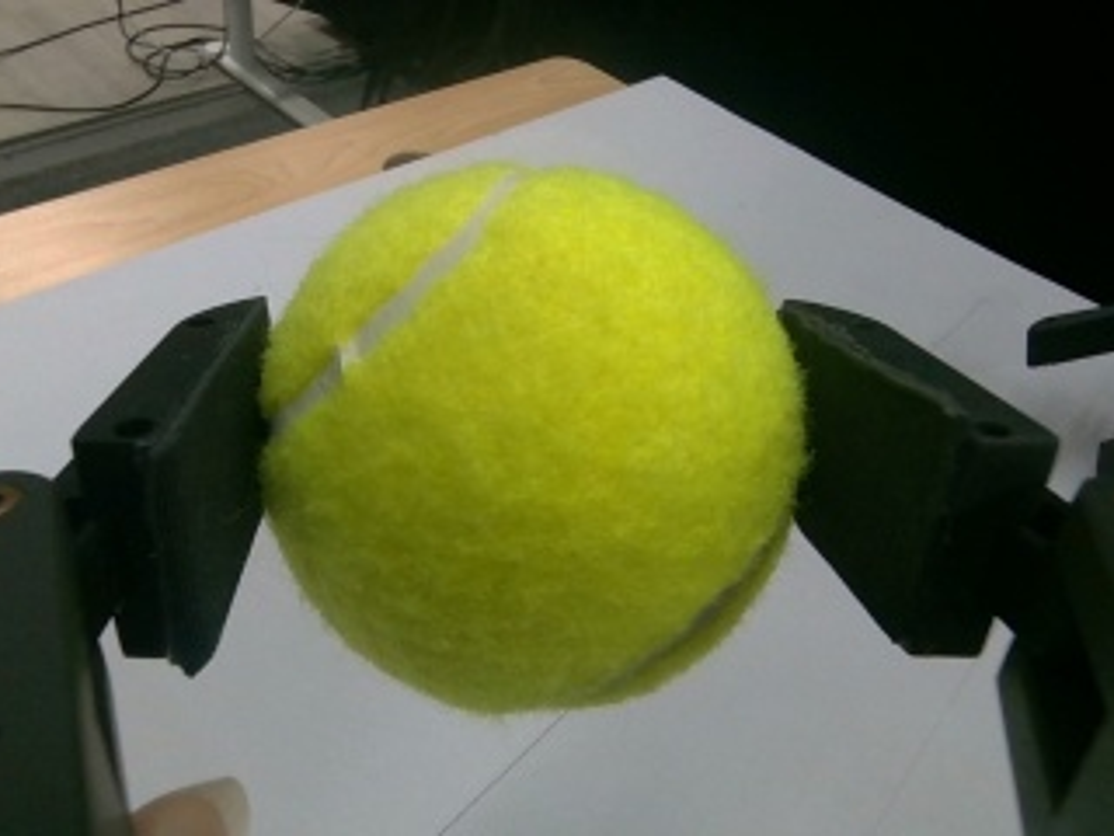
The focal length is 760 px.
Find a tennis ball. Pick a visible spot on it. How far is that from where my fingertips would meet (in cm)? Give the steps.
Where the fingertips would meet: pixel (506, 385), depth ≈ 10.8 cm
Tennis ball: pixel (527, 433), depth ≈ 7.8 cm
Ahead = object depth - fingertip depth = 7.8 - 10.8 = -3.0 cm
Right of the fingertips ≈ 0.1 cm
Down from the fingertips ≈ 0.6 cm
Total distance = sqrt(ahead^2 + right^2 + down^2) = sqrt((-3.0)^2 + 0.1^2 + 0.6^2) = 3.1 cm
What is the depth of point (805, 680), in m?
0.28
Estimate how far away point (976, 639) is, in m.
0.08
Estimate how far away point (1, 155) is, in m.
1.66
